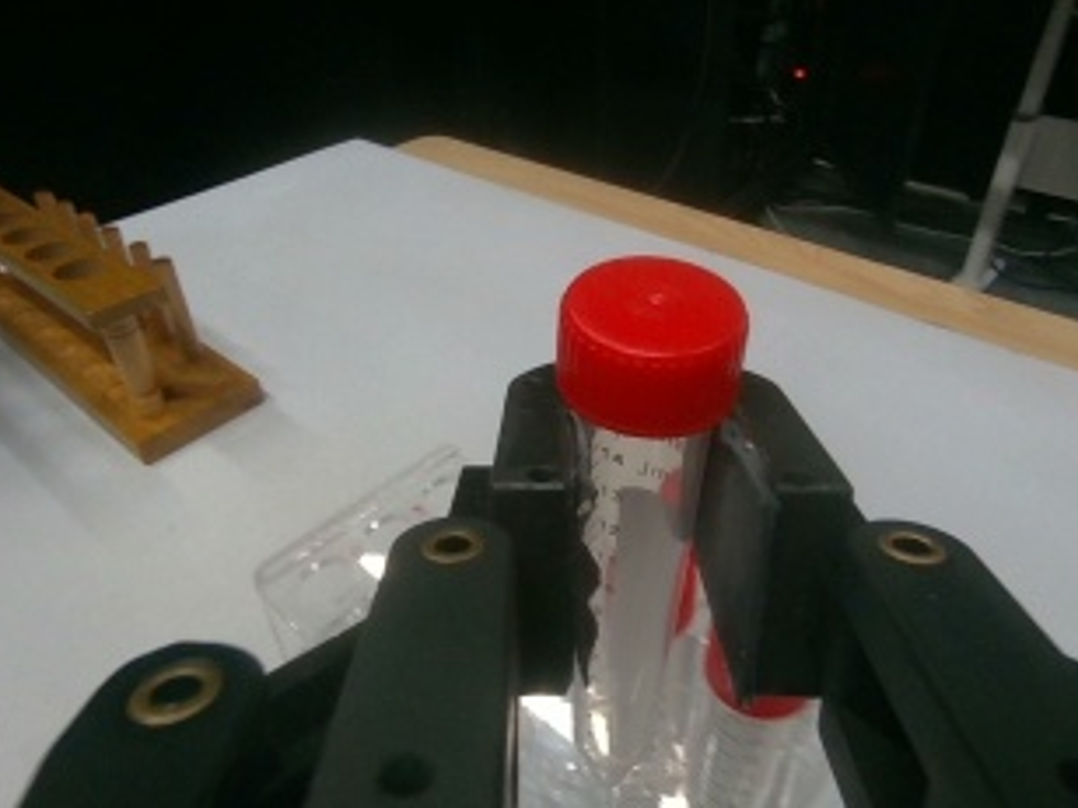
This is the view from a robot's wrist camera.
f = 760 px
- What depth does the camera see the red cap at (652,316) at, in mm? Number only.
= 70
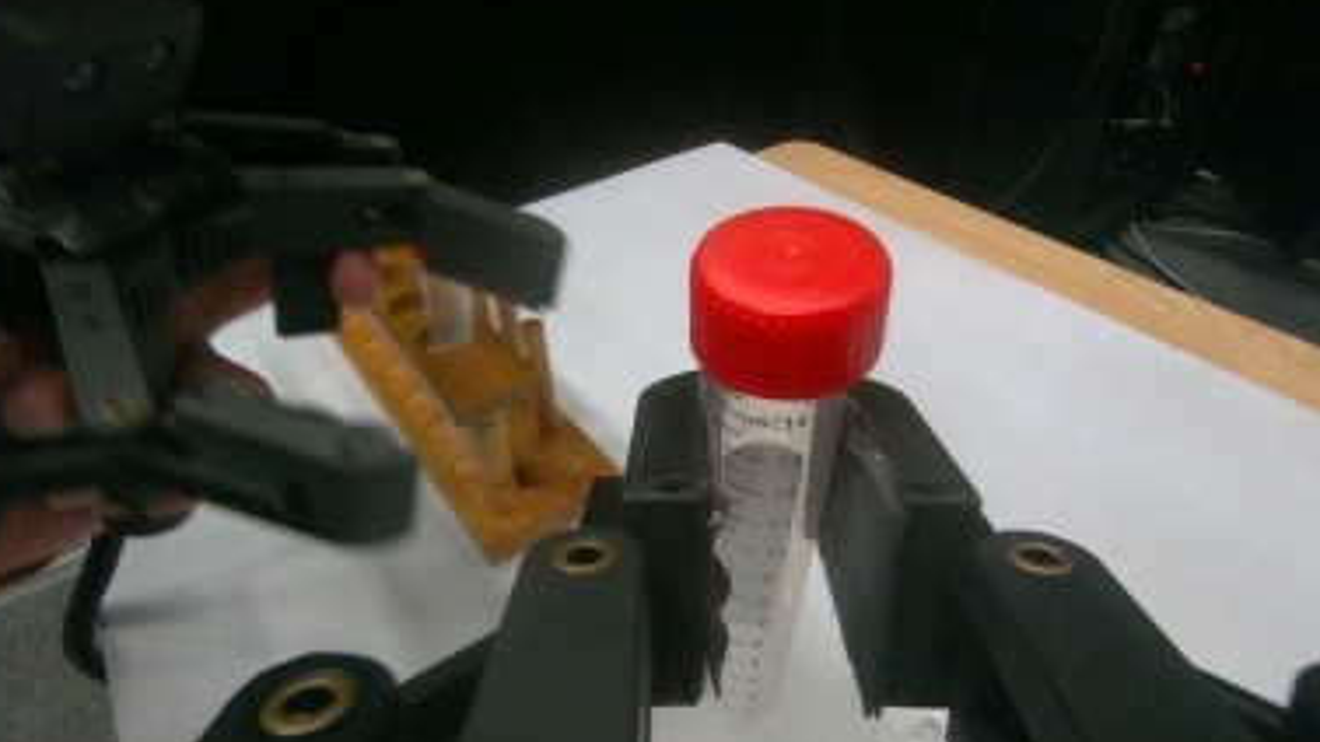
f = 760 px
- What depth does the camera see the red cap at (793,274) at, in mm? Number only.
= 74
